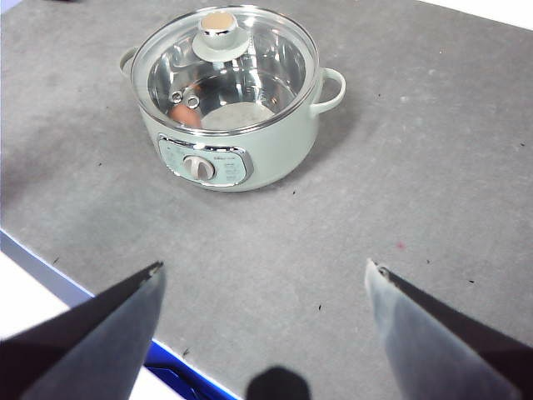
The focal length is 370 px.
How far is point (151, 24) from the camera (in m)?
0.742
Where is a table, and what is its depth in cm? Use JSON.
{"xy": [417, 209], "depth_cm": 50.5}
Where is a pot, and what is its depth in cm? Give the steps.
Pixel: (275, 142)
Edge pixels: (155, 150), (312, 38)
Size in pixels = sqrt((312 - 155)^2 + (150 - 38)^2) = 193 px
Physical size ≈ 24.7 cm
Distance from the camera = focal length * physical size / size in pixels = 370 * 24.7 / 193 = 47.4 cm
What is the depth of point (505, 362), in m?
0.070
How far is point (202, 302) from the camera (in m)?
0.453
